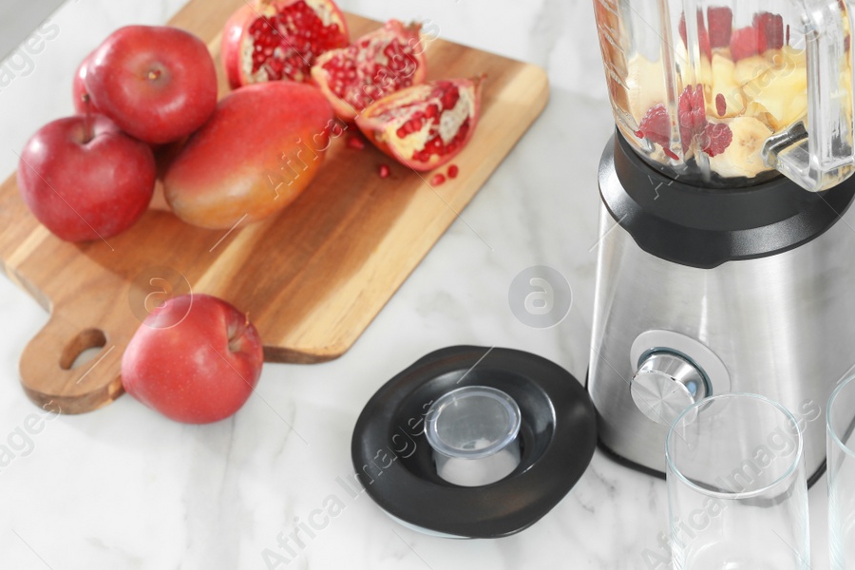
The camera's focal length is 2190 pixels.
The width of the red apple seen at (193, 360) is 0.08 m.
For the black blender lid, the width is 0.14 m.
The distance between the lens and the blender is 1.16 m.
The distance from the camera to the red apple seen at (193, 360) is 1.24 m.
